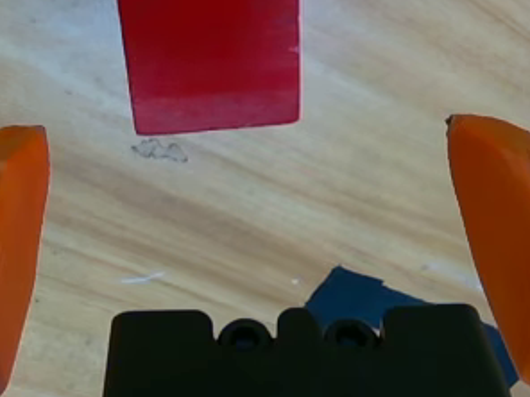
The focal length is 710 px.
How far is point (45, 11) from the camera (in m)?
0.196
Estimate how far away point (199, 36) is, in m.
0.158
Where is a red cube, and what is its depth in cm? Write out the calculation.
Pixel: (210, 29)
Edge pixels: (121, 37), (300, 20)
Apparent size = √((300 − 121)² + (37 − 20)²) = 180 px
Physical size ≈ 4.0 cm
Depth = focal length × physical size / apparent size = 710 × 4.0 / 180 = 15.8 cm
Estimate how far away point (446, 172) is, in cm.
23.1
